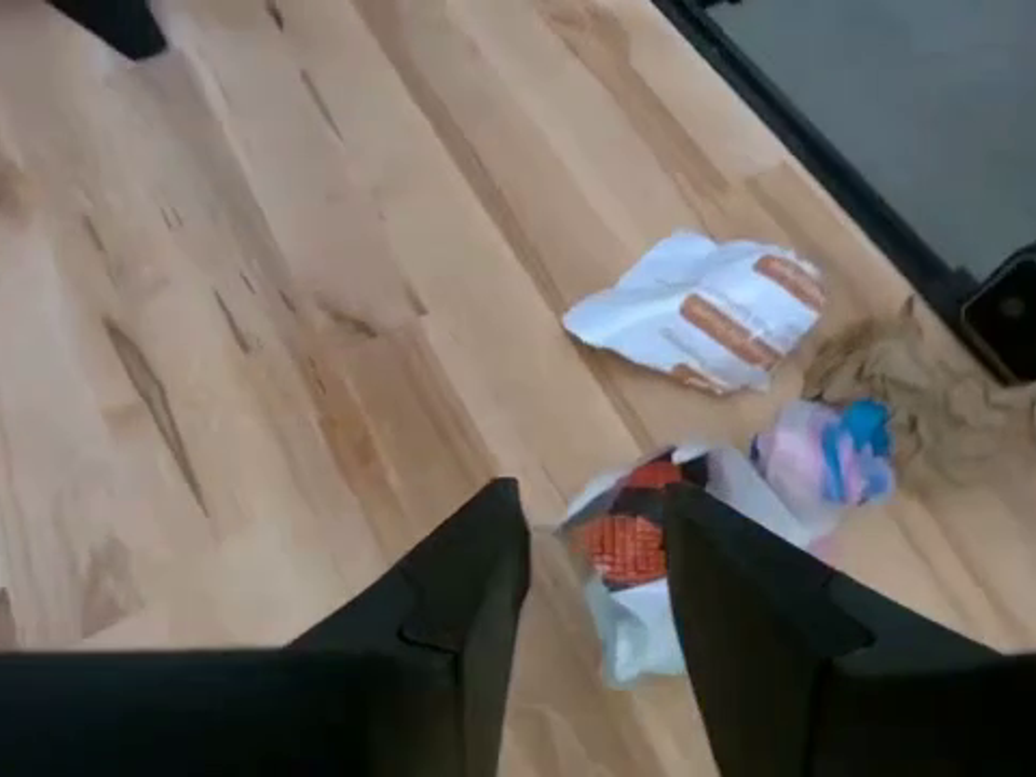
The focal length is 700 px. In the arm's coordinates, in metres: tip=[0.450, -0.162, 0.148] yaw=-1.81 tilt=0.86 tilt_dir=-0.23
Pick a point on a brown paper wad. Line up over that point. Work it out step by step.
Brown paper wad: pixel (933, 400)
Where the gripper would land: (576, 658)
Error right in the image ≈ 0.124 m
Error up in the image ≈ 0.079 m
Image right, in the arm's axes = (cos(yaw), sin(yaw)) = (cos(-1.81), sin(-1.81)) = (-0.237, -0.972)
Image up, in the arm's axes = (-sin(yaw), cos(yaw)) = (0.972, -0.237)
Move = error right × image right + error up × image up = 0.124 × (-0.237, -0.972) + 0.079 × (0.972, -0.237) = (0.047, -0.139) m
Goal = tip + move = (0.450, -0.162) + (0.047, -0.139) = (0.497, -0.301) m
Length of the move = √(0.047² + (-0.139)²) = 0.147 m
Lined up already (within 0.02 m)? 0.147 ≥ 0.02, so no
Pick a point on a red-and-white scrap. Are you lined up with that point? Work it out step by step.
Red-and-white scrap: pixel (631, 549)
Where the gripper would land: (576, 658)
Error right in the image ≈ 0.016 m
Error up in the image ≈ 0.027 m
Image right, in the arm's axes = (cos(yaw), sin(yaw)) = (cos(-1.81), sin(-1.81)) = (-0.237, -0.972)
Image up, in the arm's axes = (-sin(yaw), cos(yaw)) = (0.972, -0.237)
Move = error right × image right + error up × image up = 0.016 × (-0.237, -0.972) + 0.027 × (0.972, -0.237) = (0.022, -0.022) m
Goal = tip + move = (0.450, -0.162) + (0.022, -0.022) = (0.472, -0.184) m
Length of the move = √(0.022² + (-0.022)²) = 0.031 m
Lined up (within 0.02 m)? 0.031 ≥ 0.02, so no
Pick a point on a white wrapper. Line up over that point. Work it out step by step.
White wrapper: pixel (698, 314)
Where the gripper would land: (576, 658)
Error right in the image ≈ 0.048 m
Error up in the image ≈ 0.119 m
Image right, in the arm's axes = (cos(yaw), sin(yaw)) = (cos(-1.81), sin(-1.81)) = (-0.237, -0.972)
Image up, in the arm's axes = (-sin(yaw), cos(yaw)) = (0.972, -0.237)
Move = error right × image right + error up × image up = 0.048 × (-0.237, -0.972) + 0.119 × (0.972, -0.237) = (0.104, -0.075) m
Goal = tip + move = (0.450, -0.162) + (0.104, -0.075) = (0.554, -0.237) m
Length of the move = √(0.104² + (-0.075)²) = 0.128 m
Lined up already (within 0.02 m)? 0.128 ≥ 0.02, so no
